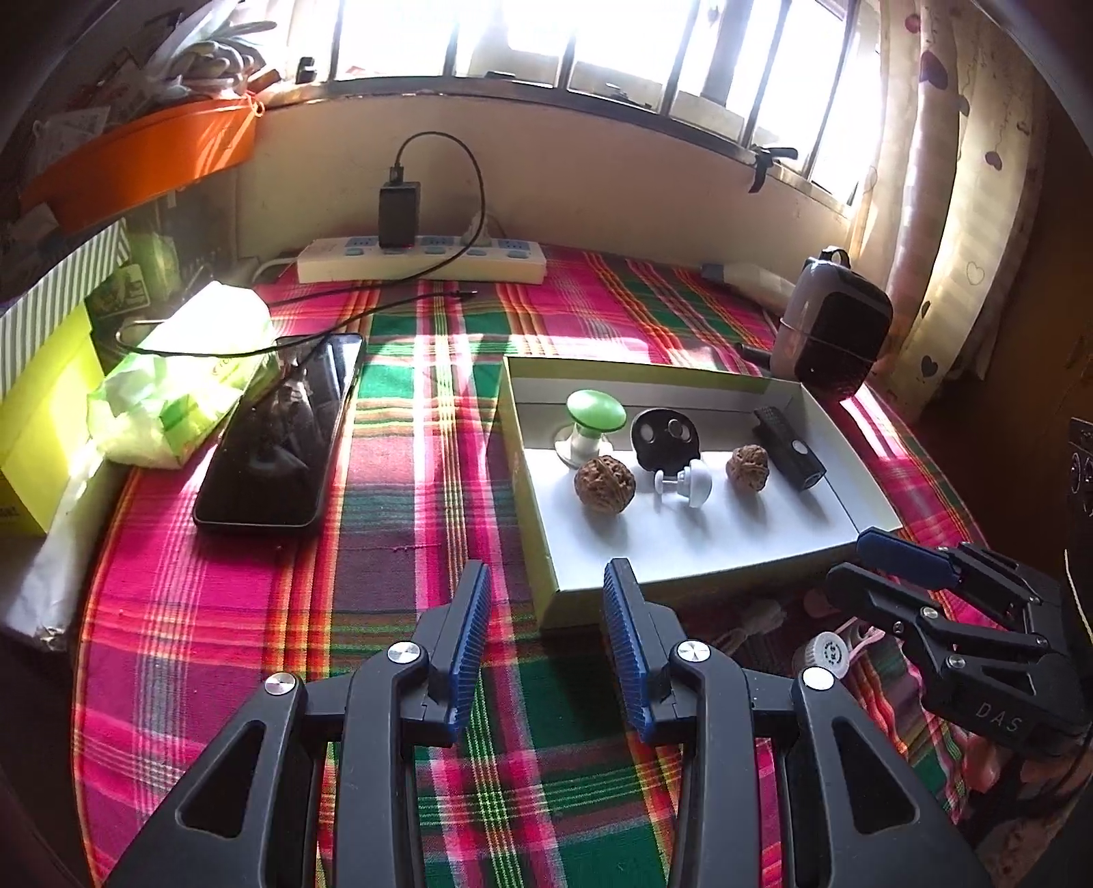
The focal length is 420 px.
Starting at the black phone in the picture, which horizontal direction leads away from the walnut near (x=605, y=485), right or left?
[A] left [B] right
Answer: [A]
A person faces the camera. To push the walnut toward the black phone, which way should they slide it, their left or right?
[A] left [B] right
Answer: [B]
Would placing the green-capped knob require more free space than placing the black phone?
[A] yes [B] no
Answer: [B]
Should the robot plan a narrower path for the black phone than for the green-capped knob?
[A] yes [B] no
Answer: [B]
